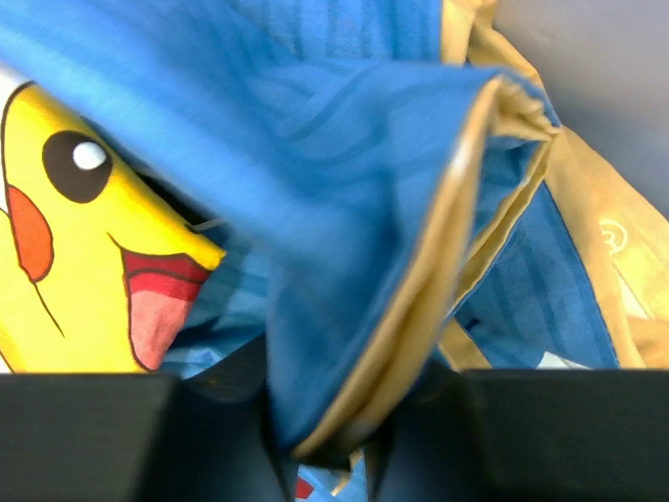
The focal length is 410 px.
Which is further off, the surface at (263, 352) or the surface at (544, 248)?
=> the surface at (544, 248)
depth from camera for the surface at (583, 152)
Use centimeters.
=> 14.6 centimeters
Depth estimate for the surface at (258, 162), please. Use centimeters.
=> 9.7 centimeters
